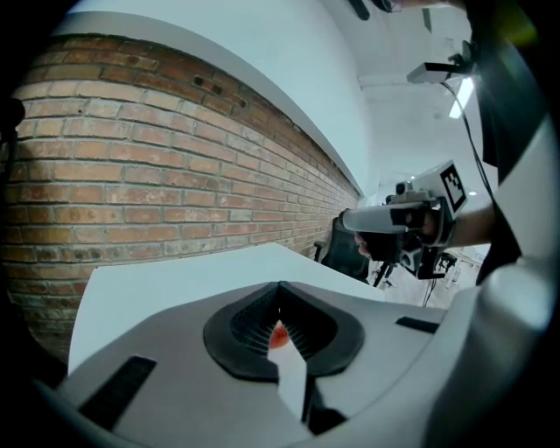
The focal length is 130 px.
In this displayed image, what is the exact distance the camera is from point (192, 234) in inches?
16.27

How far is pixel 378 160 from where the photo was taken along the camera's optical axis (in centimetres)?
244.1

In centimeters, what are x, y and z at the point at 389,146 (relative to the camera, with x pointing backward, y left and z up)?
(-220.1, -244.4, 169.4)

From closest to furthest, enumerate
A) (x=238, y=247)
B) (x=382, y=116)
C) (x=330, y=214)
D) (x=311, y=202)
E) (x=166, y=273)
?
(x=166, y=273) < (x=238, y=247) < (x=311, y=202) < (x=330, y=214) < (x=382, y=116)

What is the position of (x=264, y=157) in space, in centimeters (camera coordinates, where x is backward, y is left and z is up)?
(-56.4, 7.1, 29.8)

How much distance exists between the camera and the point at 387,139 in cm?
216.5

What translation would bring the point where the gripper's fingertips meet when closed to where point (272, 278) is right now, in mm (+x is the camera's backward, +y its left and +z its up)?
(-309, 34, -135)

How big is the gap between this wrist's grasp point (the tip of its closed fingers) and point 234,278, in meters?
0.331

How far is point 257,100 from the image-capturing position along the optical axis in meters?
0.440

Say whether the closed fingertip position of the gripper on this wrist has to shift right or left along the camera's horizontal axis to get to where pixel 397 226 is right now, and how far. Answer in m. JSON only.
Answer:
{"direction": "right", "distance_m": 0.122}

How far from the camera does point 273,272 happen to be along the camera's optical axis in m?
0.456

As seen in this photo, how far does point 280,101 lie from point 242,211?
0.495 metres

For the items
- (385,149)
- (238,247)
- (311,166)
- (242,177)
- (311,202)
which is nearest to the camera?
(242,177)

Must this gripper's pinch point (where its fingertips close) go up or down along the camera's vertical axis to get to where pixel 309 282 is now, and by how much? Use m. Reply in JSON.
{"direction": "down", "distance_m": 0.155}

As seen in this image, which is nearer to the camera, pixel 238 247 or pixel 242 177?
pixel 242 177

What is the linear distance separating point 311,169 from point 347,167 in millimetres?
489

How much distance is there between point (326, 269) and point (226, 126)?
0.697 m

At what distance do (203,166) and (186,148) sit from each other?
0.080 metres

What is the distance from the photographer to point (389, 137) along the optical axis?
2115 millimetres

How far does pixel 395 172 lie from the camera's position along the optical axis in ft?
8.551

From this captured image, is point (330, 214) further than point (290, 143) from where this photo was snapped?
Yes

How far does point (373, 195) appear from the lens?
2.639m

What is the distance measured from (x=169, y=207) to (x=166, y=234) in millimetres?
85

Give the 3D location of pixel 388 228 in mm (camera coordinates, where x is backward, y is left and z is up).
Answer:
(-125, -123, -7)

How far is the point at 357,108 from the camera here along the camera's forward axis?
108.6cm

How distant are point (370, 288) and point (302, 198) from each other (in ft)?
2.144

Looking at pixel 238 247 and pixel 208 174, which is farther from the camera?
pixel 238 247
